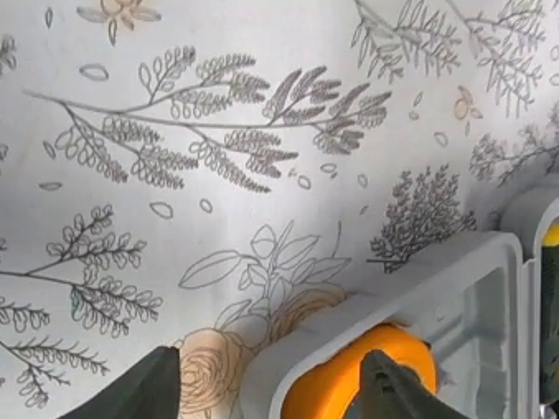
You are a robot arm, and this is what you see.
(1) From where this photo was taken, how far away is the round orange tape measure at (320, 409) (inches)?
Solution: 7.2 inches
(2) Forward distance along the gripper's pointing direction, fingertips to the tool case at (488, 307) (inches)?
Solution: 2.7 inches
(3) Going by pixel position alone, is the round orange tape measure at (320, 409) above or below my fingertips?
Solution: below
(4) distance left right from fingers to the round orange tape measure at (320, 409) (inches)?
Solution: 0.6 inches right
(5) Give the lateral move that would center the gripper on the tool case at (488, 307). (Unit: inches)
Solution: 3.3 inches right
